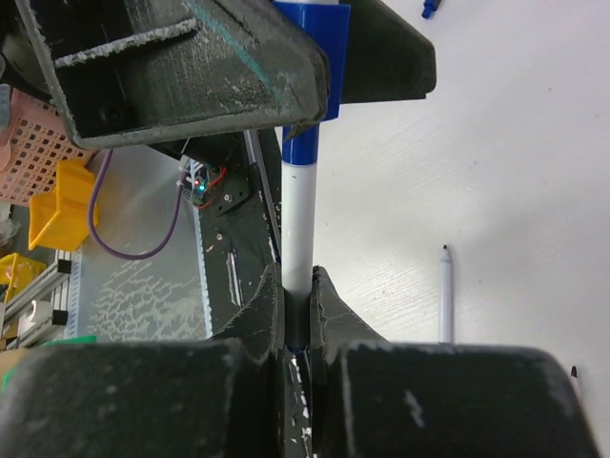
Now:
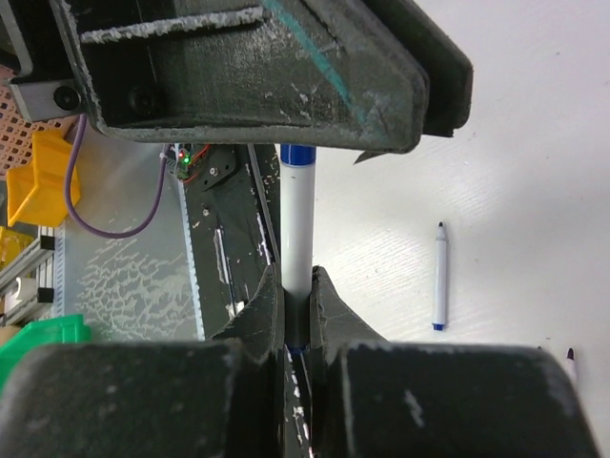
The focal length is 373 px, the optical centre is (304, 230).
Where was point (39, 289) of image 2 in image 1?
[54, 312]
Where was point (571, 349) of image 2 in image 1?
[574, 367]
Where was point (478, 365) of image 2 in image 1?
on the gripper
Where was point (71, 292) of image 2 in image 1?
[85, 314]
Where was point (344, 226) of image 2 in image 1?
[352, 249]
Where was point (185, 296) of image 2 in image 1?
[197, 318]
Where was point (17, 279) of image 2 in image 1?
[33, 302]
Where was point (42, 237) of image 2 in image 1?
[59, 260]
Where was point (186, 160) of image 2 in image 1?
[201, 188]
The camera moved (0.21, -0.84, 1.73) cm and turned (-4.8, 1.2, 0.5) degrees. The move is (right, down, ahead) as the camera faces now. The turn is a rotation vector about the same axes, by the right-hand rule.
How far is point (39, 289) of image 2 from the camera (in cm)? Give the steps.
Match in image 1: (54, 312)
Lens distortion: small
With the camera's turn undone = (54, 312) rotated by (4.8, -1.2, -0.5) degrees = (47, 283)
Parallax in x = 47 − 39 = 8 px, too small to triangulate
Depth by eye ≈ 67.1 cm
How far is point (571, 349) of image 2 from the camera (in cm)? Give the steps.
Match in image 1: (574, 367)
Lens distortion: small
With the camera's turn undone = (574, 367) rotated by (4.8, -1.2, -0.5) degrees = (556, 329)
Parallax in y = 329 − 349 = -20 px
Pixels from centre = 329 − 230 = 99 px
Depth = (focal length × move down − pixels from centre × move ahead) / parallax = (373 × (-0.84) − 99 × 1.73) / (-20) = (-313.32 − 171.27) / (-20) = -484.59 / (-20) = 24.2 cm
